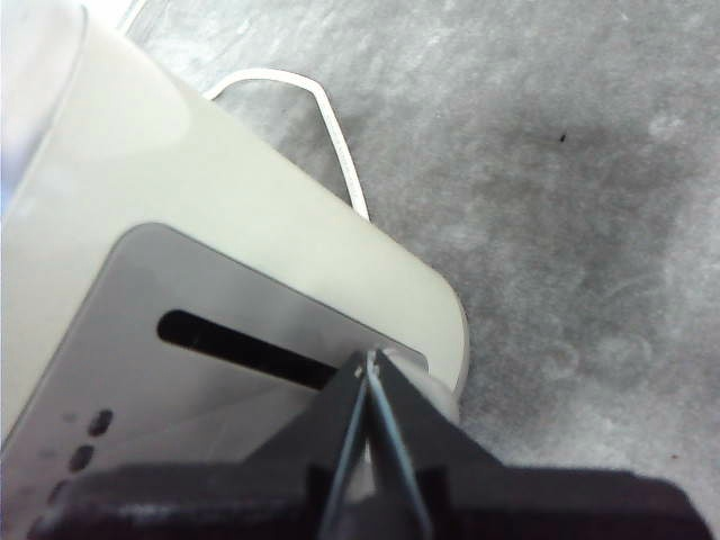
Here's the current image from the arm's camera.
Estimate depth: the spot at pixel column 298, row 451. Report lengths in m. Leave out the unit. 0.083
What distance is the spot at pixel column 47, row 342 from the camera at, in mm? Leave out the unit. 82
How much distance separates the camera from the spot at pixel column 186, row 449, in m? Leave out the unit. 0.103
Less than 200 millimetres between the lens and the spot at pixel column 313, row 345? yep
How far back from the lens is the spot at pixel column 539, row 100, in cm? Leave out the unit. 22.4
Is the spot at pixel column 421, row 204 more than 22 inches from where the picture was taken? nope
